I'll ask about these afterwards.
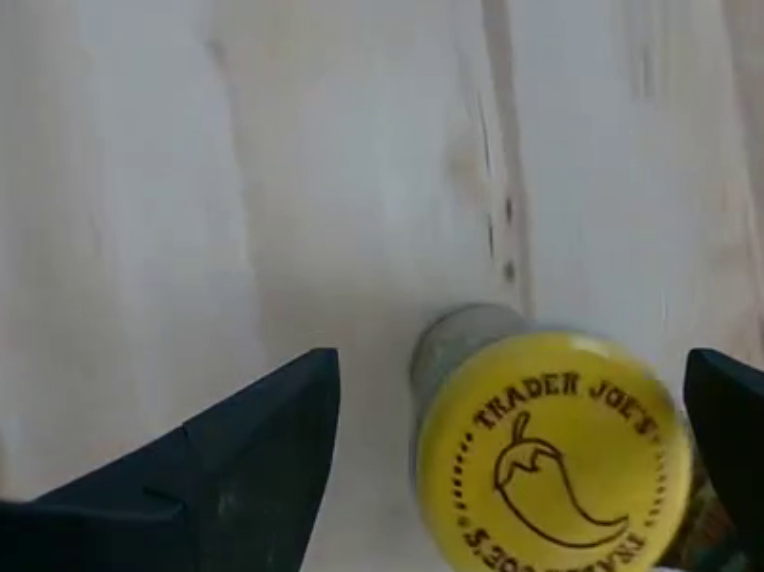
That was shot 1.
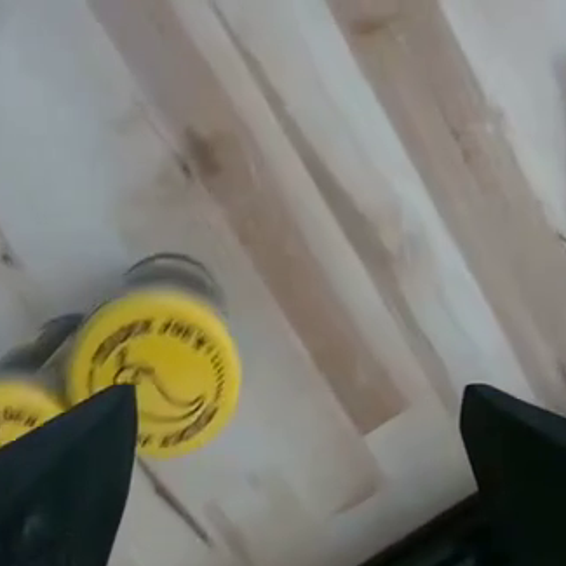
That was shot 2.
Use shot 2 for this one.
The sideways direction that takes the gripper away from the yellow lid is right.
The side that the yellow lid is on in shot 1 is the right.
